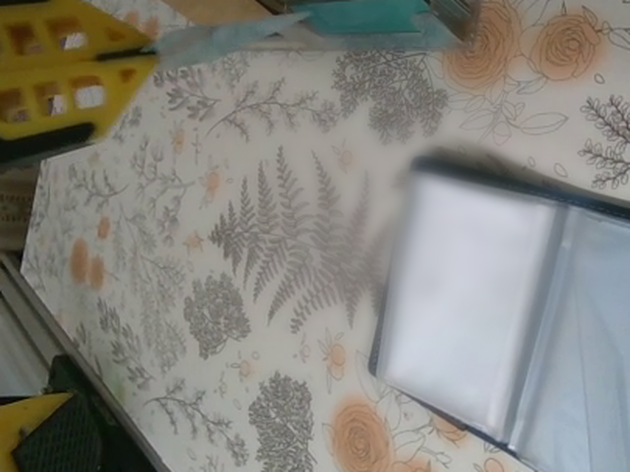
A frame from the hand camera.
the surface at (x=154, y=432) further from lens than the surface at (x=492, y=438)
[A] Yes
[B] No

A

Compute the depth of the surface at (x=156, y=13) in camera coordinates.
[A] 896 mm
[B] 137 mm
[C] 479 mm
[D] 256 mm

C

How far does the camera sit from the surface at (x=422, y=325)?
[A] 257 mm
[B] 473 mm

A

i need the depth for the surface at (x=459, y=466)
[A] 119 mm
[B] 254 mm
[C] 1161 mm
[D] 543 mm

B

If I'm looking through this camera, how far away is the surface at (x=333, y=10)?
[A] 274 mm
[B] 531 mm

A

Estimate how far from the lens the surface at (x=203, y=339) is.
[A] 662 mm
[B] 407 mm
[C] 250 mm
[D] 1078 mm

B

